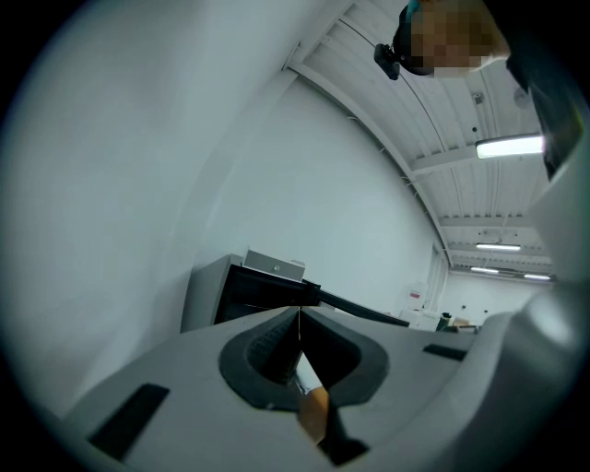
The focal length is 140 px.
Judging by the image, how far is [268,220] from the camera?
2.828ft

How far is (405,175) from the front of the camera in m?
1.678

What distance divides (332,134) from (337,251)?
1082 mm

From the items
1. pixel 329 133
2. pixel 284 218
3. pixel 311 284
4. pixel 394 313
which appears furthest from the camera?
pixel 394 313

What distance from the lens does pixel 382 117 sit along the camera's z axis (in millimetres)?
1171

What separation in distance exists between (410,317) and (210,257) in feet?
9.082

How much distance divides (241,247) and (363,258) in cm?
112.4

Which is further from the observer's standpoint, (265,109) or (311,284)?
(265,109)

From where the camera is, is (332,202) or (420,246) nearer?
(332,202)

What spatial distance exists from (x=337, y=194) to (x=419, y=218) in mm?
2127

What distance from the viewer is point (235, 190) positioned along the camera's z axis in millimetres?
761

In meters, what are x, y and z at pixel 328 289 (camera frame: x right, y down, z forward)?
(0.271, 0.450, 1.096)

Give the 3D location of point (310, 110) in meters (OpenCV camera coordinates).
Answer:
(0.129, -1.141, 1.004)

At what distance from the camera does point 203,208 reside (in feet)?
2.152

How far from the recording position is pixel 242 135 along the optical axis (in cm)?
74.3

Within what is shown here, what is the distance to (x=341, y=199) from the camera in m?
1.144

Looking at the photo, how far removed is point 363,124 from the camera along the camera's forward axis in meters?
1.272

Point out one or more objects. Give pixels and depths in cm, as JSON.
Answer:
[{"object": "fridge", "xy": [248, 289], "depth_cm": 50.6}]
